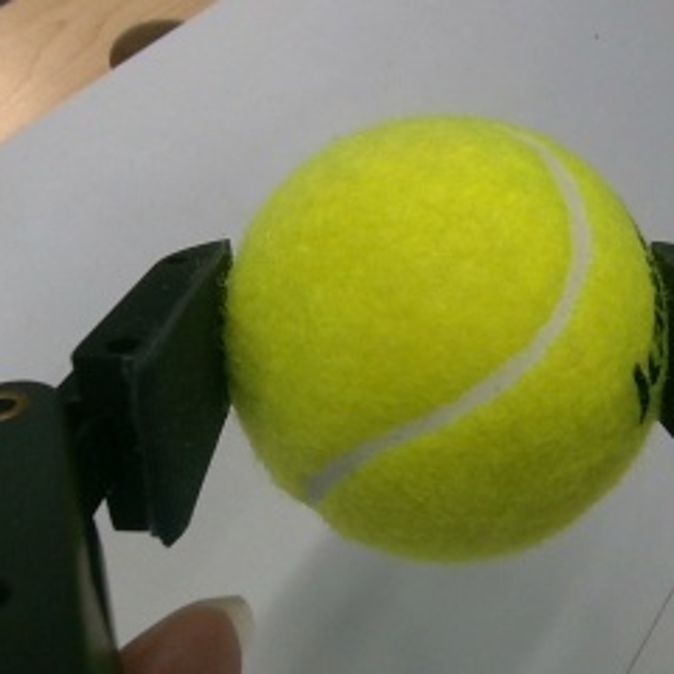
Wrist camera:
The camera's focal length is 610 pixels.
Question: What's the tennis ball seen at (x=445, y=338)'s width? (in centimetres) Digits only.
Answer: 6.8

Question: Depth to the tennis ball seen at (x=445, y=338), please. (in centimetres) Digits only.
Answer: 7.9

